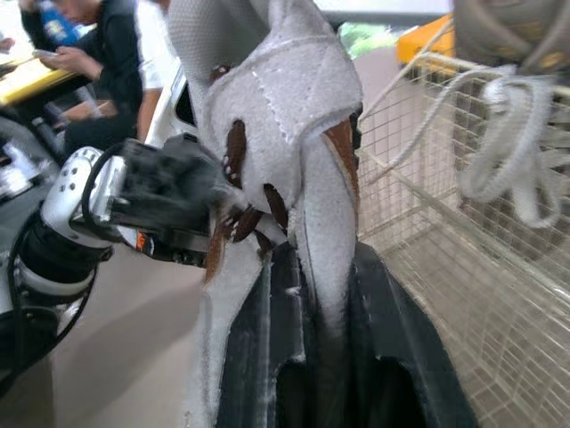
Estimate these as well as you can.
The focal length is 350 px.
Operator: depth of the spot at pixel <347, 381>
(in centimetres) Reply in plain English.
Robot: 6.6 cm from the camera.
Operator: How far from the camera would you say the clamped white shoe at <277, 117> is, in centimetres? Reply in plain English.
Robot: The camera is 7.8 cm from the clamped white shoe at <277, 117>.
